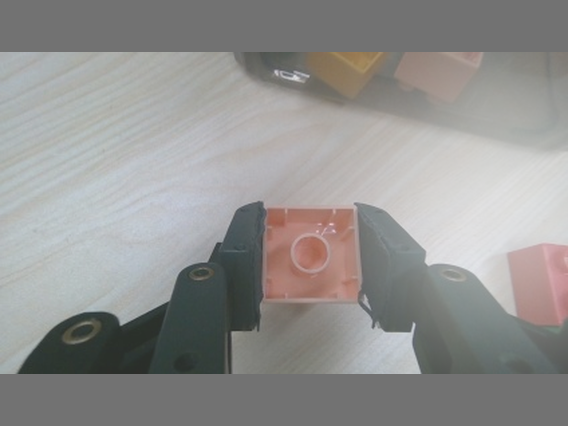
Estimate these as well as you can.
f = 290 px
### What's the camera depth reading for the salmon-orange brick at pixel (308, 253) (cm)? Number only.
9.7

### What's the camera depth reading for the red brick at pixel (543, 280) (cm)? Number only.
11.5

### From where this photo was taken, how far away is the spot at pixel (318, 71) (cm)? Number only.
14.8

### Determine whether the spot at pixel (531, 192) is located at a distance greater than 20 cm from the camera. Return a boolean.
false

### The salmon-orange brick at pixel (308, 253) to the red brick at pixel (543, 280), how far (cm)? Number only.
9.8

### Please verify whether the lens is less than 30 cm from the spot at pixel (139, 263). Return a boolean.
true

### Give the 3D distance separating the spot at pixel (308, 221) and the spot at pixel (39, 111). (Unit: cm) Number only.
15.8

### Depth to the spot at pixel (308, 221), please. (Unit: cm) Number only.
10.4

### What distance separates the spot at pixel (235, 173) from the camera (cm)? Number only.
14.5

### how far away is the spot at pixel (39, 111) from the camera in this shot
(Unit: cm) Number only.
15.4

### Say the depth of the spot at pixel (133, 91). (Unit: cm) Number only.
16.0

